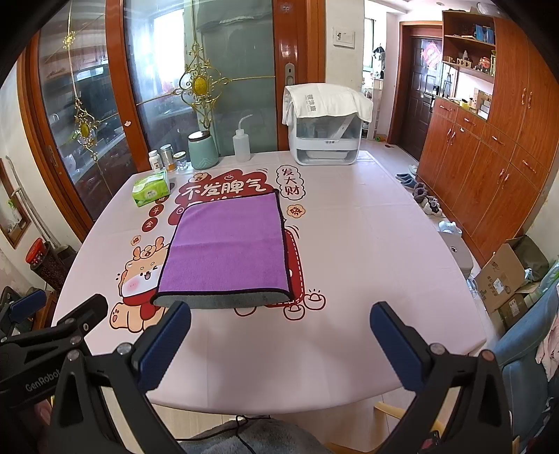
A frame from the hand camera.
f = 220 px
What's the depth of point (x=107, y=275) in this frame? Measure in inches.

About 16.9 in from the camera.

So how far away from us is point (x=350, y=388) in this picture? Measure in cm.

27.3 cm or so.

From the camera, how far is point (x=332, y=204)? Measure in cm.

Somewhere near 59.0 cm.

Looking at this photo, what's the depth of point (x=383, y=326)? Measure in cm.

Close to 9.4 cm.

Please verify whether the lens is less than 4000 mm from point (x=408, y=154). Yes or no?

Yes.

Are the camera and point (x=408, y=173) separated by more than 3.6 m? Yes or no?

No.

